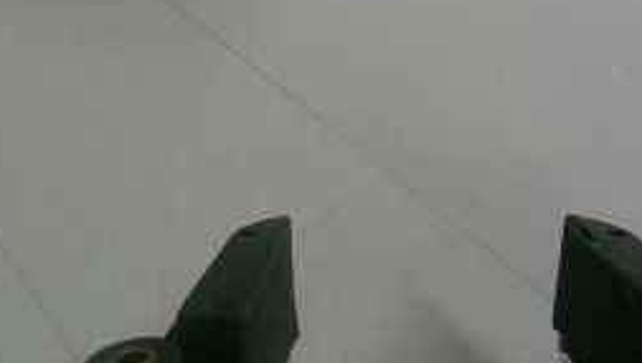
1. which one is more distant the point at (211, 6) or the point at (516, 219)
The point at (211, 6)
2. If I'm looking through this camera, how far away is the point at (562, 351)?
0.123 m
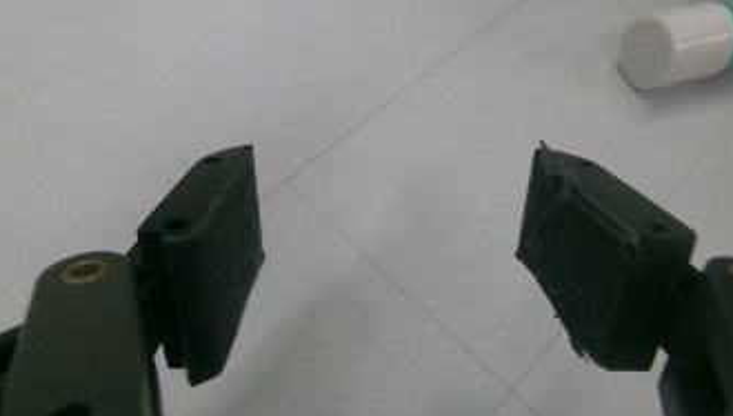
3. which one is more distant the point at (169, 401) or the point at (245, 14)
The point at (245, 14)
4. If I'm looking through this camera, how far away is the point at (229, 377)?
0.128 m
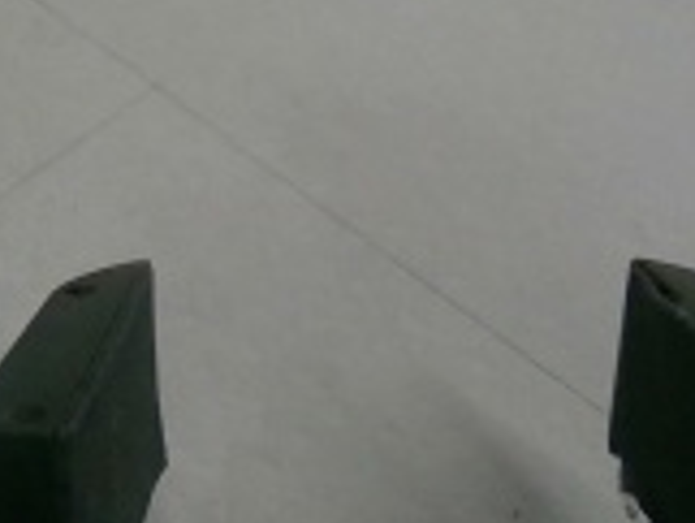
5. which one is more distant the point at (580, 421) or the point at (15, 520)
The point at (580, 421)
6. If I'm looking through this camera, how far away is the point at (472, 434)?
0.126 m
